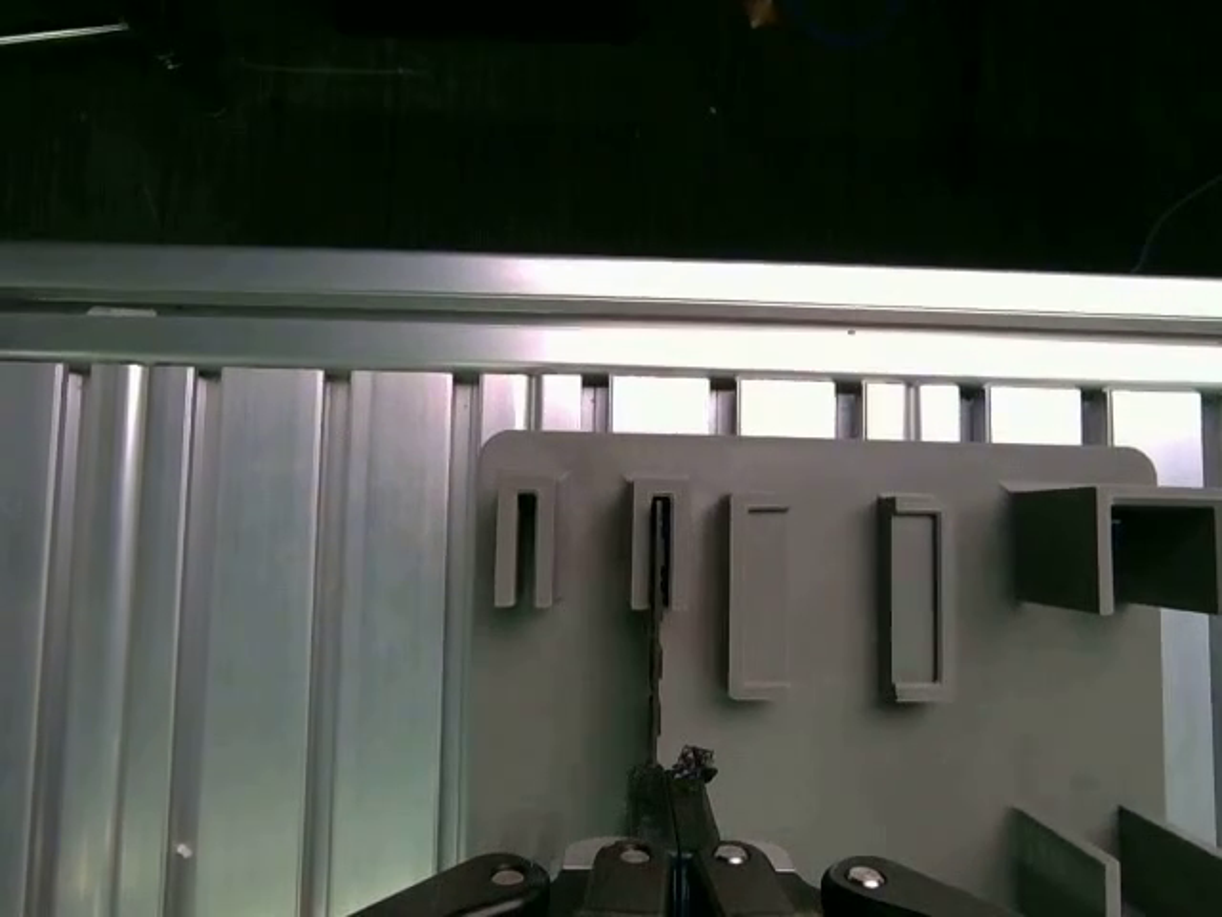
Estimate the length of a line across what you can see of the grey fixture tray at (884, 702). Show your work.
Physical size ≈ 20.8 cm
Edges: (473, 646), (1159, 679)
Size in pixels = √((1159 - 473)² + (679 - 646)²) = 687 px
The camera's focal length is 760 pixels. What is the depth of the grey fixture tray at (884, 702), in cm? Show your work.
Distance from the camera = focal length × physical size / size in pixels = 760 × 20.8 / 687 = 23.0 cm
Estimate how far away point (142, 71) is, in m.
1.021
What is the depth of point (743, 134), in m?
1.055
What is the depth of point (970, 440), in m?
0.239
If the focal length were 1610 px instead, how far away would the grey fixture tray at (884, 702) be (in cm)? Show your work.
Distance from the camera = focal length × physical size / size in pixels = 1610 × 20.8 / 687 = 48.7 cm
